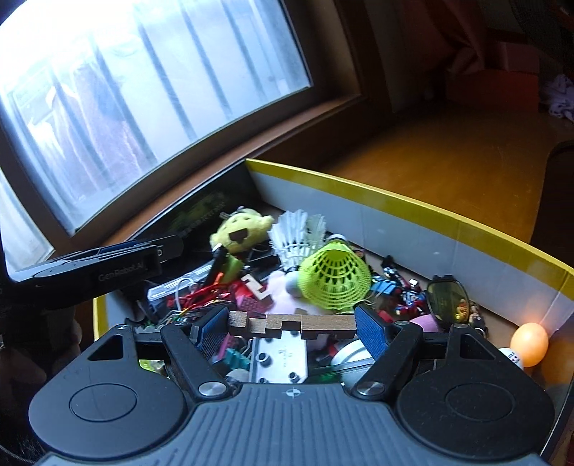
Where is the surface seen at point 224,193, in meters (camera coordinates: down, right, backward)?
(-0.089, -0.116, -0.433)

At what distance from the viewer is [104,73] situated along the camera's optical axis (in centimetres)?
37.9

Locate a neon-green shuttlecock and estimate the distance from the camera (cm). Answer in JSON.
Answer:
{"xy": [333, 279], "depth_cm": 23.4}

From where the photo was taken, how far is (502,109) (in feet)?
1.689

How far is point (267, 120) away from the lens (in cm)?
54.5

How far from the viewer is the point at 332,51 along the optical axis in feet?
1.688

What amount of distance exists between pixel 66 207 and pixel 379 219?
0.538 meters

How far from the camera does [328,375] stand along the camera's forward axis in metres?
0.176

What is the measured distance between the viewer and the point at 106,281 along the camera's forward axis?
124mm

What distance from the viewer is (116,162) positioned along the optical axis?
1.577 ft

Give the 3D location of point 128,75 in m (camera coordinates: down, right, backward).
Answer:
(-0.383, -0.366, -0.422)

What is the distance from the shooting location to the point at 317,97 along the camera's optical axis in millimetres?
589

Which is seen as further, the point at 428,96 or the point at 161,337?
the point at 428,96

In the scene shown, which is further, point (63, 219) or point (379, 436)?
point (63, 219)

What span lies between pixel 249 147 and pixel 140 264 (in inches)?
15.47

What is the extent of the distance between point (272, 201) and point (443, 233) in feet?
0.974

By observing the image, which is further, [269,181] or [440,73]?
[440,73]

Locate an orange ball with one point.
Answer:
(529,344)

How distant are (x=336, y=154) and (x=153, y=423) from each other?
0.576m

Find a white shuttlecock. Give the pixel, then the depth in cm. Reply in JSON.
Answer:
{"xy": [297, 233], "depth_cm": 26.7}

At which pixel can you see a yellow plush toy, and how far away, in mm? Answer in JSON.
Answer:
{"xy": [240, 231], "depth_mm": 364}

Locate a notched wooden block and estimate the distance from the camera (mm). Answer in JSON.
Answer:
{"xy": [292, 326], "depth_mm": 135}

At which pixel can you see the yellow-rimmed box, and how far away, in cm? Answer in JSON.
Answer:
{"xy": [412, 211], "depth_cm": 22.3}
